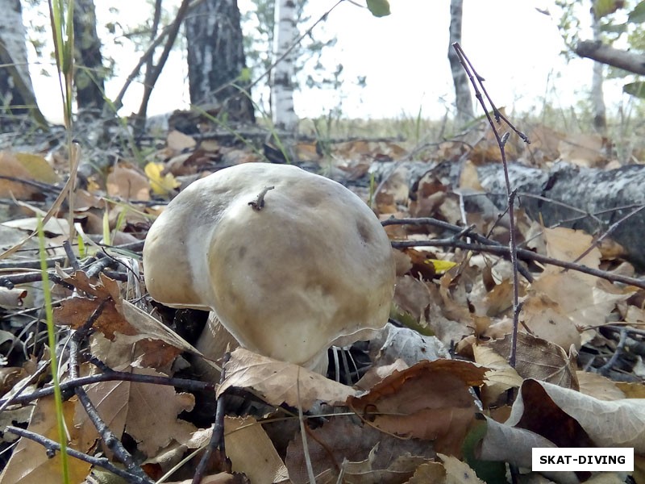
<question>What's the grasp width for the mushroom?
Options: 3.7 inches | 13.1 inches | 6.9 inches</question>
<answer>3.7 inches</answer>
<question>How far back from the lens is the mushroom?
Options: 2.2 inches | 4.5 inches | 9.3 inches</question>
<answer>9.3 inches</answer>
